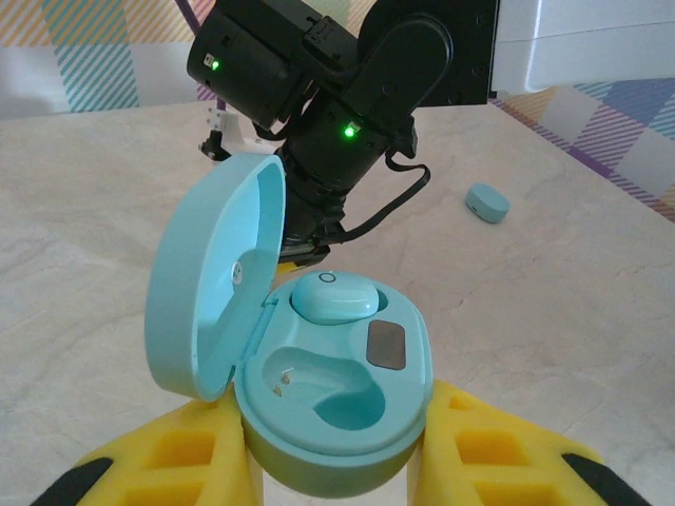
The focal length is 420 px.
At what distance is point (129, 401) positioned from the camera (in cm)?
29.9

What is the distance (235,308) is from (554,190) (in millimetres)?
655

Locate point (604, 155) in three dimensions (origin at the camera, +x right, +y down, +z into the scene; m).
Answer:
(0.503, -0.182, 0.755)

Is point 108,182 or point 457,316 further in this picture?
point 108,182

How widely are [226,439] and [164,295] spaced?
2.5cm

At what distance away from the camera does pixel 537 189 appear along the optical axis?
62.2 cm

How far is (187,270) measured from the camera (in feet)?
0.196

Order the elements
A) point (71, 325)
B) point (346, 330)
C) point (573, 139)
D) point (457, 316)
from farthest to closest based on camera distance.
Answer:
point (573, 139) → point (457, 316) → point (71, 325) → point (346, 330)

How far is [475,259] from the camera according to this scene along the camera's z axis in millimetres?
481

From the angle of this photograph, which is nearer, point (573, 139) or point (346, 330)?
point (346, 330)

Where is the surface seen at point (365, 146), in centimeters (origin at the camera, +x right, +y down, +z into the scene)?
(2.0, -6.4, 24.3)

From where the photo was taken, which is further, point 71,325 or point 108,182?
point 108,182

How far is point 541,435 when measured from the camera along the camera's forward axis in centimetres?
6.5

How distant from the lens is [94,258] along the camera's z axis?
38.3 cm

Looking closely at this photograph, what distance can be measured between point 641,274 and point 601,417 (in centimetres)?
25.2

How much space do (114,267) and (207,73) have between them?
22.7 centimetres

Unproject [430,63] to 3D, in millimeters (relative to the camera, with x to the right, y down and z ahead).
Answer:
(46, -88, 189)

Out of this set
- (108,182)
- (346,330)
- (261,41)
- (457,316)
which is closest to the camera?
(346,330)

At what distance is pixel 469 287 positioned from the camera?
0.447m

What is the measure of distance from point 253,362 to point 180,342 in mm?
22

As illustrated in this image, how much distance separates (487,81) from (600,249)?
45.1 centimetres

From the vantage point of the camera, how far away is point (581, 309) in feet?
1.492

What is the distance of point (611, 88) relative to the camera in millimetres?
717
